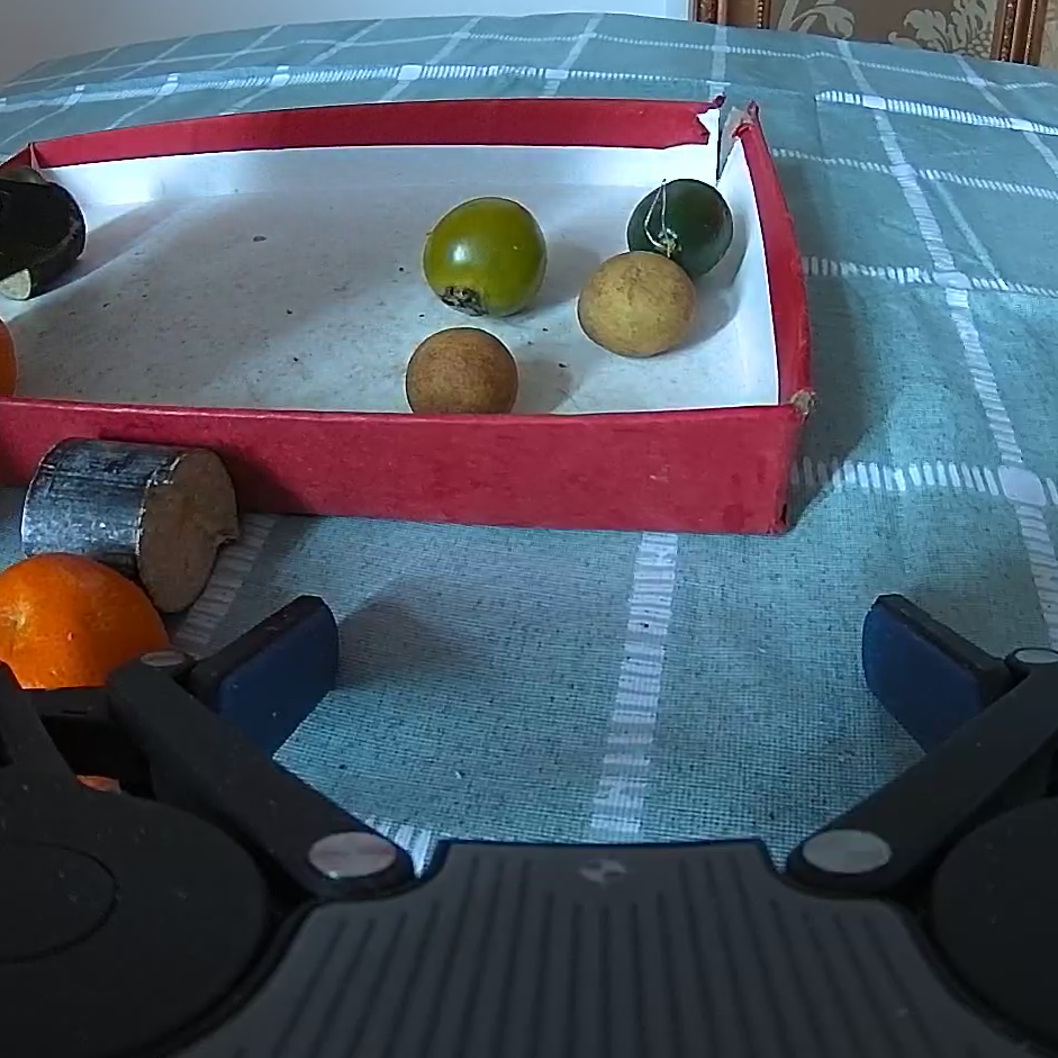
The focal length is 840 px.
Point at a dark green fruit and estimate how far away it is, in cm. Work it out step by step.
Pixel: (687, 223)
Edge pixels: (640, 203), (730, 244)
Size in pixels = sqrt((730 - 640)**2 + (244 - 203)**2) = 99 px
True size ~ 2.9 cm
Distance from the camera = focal length * true size / size in pixels = 840 * 2.9 / 99 = 24.6 cm
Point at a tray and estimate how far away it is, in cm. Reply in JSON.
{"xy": [244, 309], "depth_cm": 25.0}
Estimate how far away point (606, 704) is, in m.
0.145
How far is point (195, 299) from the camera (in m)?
0.255
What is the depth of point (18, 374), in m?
0.222
